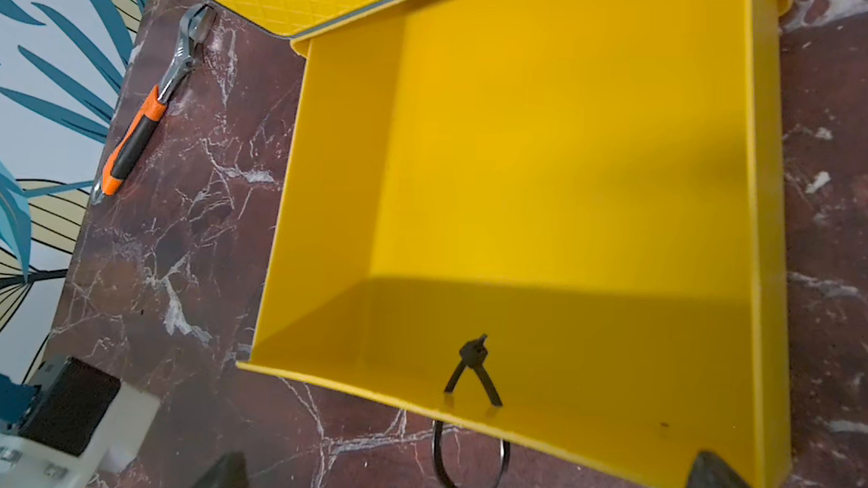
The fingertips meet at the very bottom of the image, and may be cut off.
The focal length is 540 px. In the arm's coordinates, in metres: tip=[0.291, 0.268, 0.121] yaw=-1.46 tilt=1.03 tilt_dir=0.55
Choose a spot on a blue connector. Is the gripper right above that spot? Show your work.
Blue connector: pixel (1, 393)
Where the gripper would land: (663, 459)
Offset right in the image ≈ -0.224 m
Offset up in the image ≈ 0.020 m
Image right, in the arm's axes = (cos(yaw), sin(yaw)) = (cos(-1.46), sin(-1.46)) = (0.111, -0.994)
Image up, in the arm's axes = (-sin(yaw), cos(yaw)) = (0.994, 0.111)
Move = offset right × image right + offset up × image up = -0.224 × (0.111, -0.994) + 0.020 × (0.994, 0.111) = (-0.005, 0.225) m
New position = tip + move = (0.291, 0.268) + (-0.005, 0.225) = (0.286, 0.493) m
Distance to move = √((-0.005)² + 0.225²) = 0.225 m
Lined up (within 0.02 m)? 0.225 ≥ 0.02, so no
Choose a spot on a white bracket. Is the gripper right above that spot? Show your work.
White bracket: pixel (44, 470)
Where the gripper would land: (663, 459)
Offset right in the image ≈ -0.208 m
Offset up in the image ≈ -0.006 m
Image right, in the arm's axes = (cos(yaw), sin(yaw)) = (cos(-1.46), sin(-1.46)) = (0.111, -0.994)
Image up, in the arm's axes = (-sin(yaw), cos(yaw)) = (0.994, 0.111)
Move = offset right × image right + offset up × image up = -0.208 × (0.111, -0.994) + (-0.006) × (0.994, 0.111) = (-0.029, 0.206) m
New position = tip + move = (0.291, 0.268) + (-0.029, 0.206) = (0.262, 0.474) m
Distance to move = √((-0.029)² + 0.206²) = 0.208 m
Lined up (within 0.02 m)? 0.208 ≥ 0.02, so no
